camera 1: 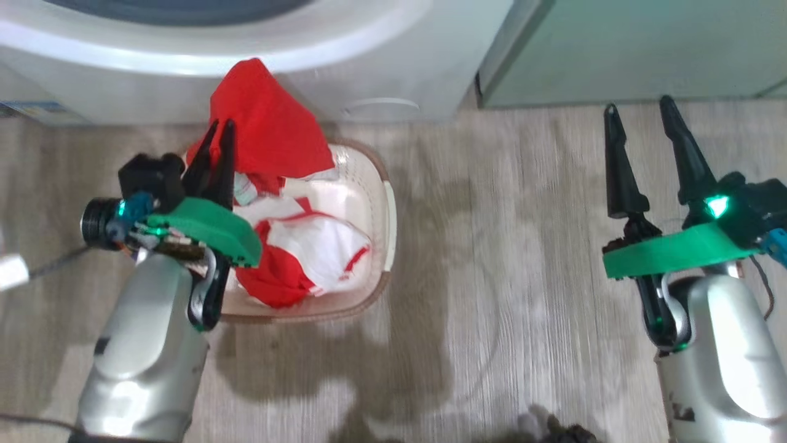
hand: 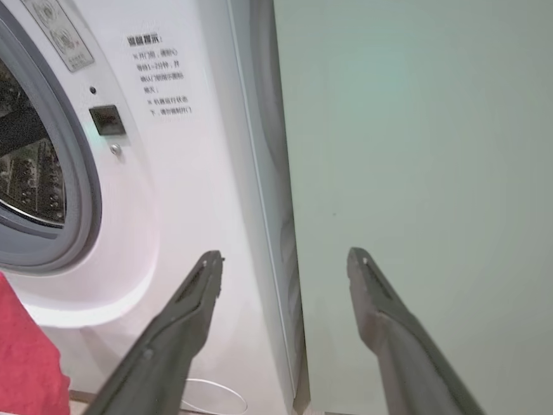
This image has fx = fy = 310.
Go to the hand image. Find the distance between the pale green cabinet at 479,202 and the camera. 210 mm
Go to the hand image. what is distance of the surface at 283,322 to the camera 336 mm
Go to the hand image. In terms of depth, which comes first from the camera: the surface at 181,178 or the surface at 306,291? the surface at 181,178
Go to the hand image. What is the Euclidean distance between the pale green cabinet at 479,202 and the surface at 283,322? 223 mm
